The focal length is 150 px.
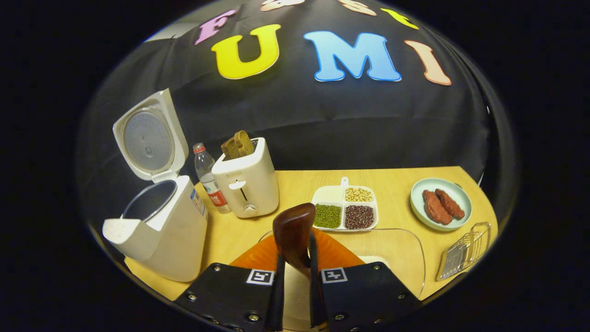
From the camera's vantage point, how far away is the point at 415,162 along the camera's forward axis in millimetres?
478

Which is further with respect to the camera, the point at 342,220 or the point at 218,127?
the point at 218,127

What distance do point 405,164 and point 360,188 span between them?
32.8 centimetres

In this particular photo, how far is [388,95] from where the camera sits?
0.402m

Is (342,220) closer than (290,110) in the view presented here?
Yes

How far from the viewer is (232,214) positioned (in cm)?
35.2

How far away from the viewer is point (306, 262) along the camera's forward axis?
0.092 metres

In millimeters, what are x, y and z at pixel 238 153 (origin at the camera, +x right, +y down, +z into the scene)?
(-126, -39, 308)

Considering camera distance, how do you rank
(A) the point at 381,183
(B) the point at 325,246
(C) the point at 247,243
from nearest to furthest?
(B) the point at 325,246, (C) the point at 247,243, (A) the point at 381,183

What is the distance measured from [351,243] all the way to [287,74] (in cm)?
60.2

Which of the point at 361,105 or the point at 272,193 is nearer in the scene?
the point at 272,193

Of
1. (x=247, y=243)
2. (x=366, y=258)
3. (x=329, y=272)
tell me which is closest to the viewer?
(x=329, y=272)

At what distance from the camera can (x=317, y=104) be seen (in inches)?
18.89

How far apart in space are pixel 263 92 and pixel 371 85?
0.403 meters

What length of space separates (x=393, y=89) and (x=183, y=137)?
68.0 centimetres

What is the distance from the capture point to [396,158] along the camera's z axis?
0.501m

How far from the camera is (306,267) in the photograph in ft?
0.304

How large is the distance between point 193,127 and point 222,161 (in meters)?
0.532

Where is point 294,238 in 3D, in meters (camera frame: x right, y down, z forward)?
(-0.001, 0.049, 0.085)

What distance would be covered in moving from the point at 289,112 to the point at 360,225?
467 millimetres

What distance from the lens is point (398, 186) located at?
0.344 m

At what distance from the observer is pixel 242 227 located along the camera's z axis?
0.310 m

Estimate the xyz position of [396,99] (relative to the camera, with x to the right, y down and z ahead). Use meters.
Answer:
(0.374, -0.297, 0.400)
